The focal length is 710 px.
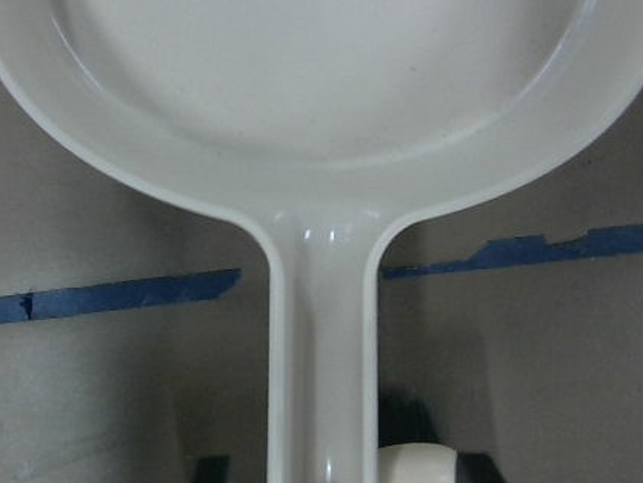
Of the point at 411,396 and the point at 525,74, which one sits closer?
the point at 525,74

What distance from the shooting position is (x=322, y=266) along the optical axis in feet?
0.629

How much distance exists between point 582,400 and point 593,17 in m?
0.134

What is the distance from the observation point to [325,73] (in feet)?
0.787

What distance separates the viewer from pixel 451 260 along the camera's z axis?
26.1 centimetres

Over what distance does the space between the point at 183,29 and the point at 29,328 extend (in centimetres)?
12.0

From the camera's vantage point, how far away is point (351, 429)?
190 millimetres

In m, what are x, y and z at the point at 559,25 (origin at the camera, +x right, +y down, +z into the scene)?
(0.077, -0.070, 0.235)

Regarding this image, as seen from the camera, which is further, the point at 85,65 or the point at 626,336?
the point at 626,336

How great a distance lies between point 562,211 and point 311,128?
0.315 ft

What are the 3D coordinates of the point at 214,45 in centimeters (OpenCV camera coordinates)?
(-3.6, -6.6, 23.8)

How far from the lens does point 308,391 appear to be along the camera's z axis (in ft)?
0.622

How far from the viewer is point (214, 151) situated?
24.2cm

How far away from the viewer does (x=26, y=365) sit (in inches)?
10.09

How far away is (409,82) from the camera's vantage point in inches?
9.53

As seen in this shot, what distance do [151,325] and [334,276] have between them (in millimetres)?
95

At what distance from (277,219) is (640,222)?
0.142 metres

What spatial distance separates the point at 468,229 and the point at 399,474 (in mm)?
93

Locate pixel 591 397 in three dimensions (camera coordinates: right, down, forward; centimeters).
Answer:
(9.8, 5.7, 26.6)

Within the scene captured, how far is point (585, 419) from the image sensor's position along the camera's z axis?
26.6 cm

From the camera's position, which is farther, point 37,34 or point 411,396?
point 411,396
